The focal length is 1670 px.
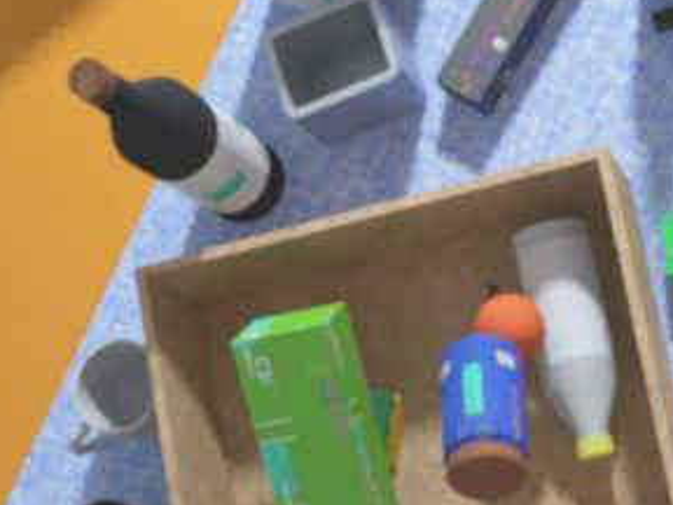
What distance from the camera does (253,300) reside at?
148.1 cm

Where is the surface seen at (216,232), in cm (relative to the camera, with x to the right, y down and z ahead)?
(-10.6, -1.7, 150.9)

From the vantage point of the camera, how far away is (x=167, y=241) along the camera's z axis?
1.523 metres

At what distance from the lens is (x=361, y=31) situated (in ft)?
4.822

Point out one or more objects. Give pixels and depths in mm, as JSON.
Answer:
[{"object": "bottle", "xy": [571, 330], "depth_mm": 1321}]

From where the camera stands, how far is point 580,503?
1351mm

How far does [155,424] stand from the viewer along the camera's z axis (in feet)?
4.694

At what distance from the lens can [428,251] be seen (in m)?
1.438

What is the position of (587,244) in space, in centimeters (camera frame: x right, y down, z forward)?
(20.4, -0.7, 135.5)

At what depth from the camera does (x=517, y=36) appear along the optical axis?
1.411 meters

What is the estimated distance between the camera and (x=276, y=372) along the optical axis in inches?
51.21
